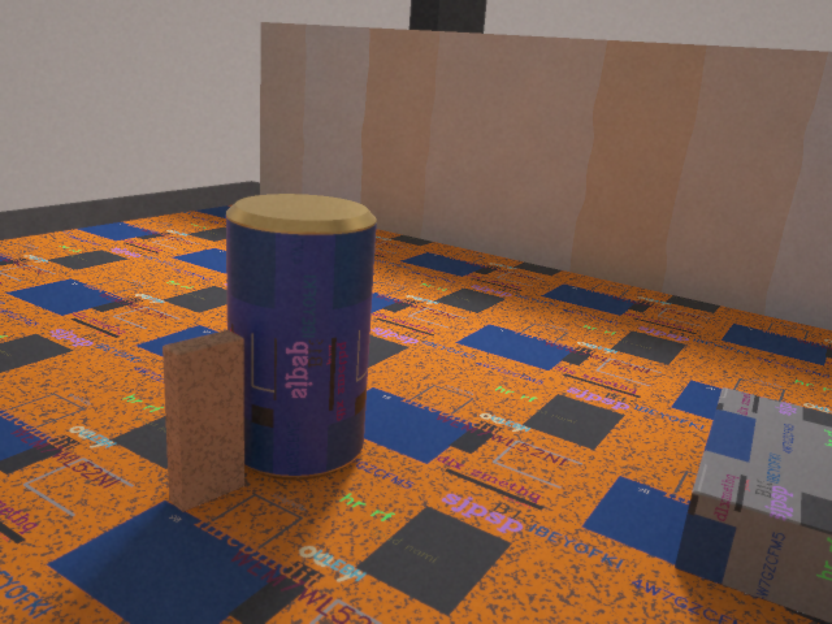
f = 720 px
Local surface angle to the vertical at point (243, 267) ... 0°
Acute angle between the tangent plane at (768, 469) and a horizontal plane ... 0°
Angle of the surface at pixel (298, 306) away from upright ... 0°
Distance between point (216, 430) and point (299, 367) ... 4 cm
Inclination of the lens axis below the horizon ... 19°
